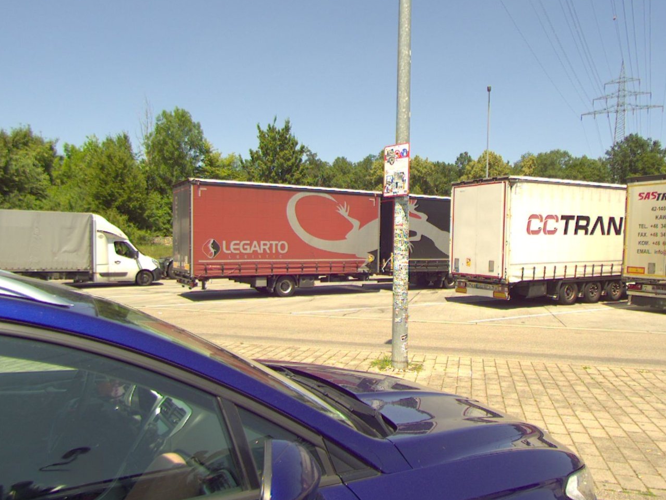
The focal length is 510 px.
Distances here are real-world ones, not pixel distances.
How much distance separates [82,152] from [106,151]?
273 inches

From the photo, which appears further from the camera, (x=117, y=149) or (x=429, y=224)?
(x=117, y=149)

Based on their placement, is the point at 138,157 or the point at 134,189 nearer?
the point at 134,189

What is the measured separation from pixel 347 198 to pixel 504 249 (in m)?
6.84

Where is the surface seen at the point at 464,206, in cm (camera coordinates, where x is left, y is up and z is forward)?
(-442, 138, 1733)

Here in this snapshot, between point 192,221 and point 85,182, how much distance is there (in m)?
25.9

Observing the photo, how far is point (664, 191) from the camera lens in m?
15.3

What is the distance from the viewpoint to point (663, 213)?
15262 millimetres

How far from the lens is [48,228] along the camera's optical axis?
21.4 meters

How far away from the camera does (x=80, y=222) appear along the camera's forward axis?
22007mm

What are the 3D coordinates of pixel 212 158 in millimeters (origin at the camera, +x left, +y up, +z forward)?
(9975, 7200, 42626)

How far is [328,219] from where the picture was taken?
65.6 ft

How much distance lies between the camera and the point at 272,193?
1875 centimetres

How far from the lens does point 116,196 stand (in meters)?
36.5

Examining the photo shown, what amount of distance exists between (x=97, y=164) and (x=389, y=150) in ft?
118

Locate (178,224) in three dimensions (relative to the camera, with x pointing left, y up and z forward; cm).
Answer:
(538, 84, 1798)

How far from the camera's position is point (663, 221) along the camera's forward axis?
1531 cm

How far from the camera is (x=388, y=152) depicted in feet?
21.9

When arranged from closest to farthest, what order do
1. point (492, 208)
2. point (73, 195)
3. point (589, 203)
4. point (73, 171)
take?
1. point (492, 208)
2. point (589, 203)
3. point (73, 195)
4. point (73, 171)

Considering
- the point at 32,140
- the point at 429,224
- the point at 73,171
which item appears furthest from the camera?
the point at 32,140

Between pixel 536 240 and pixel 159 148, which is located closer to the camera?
pixel 536 240

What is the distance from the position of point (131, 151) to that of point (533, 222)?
3835cm

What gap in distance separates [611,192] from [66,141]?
140 feet
